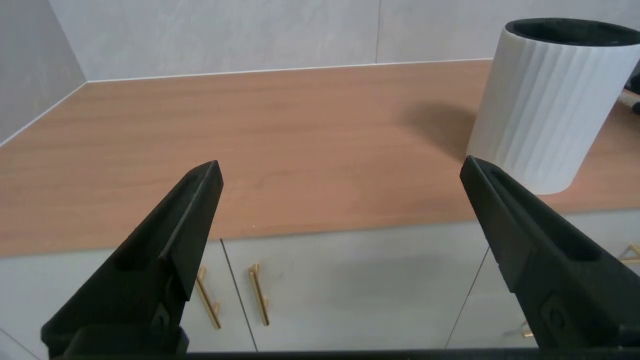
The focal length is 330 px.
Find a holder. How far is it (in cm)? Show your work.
Pixel: (550, 100)
Edge pixels: (493, 61), (604, 121)
Size in the image = √((604 − 493)² + (121 − 61)²) = 126 px
True size ≈ 15.1 cm
Distance from the camera = focal length × true size / size in the image = 330 × 15.1 / 126 = 39.5 cm
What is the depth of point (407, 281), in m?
0.544
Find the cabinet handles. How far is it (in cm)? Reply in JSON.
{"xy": [258, 294], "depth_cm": 48.7}
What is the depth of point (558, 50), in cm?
35.2
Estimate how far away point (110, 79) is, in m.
0.864
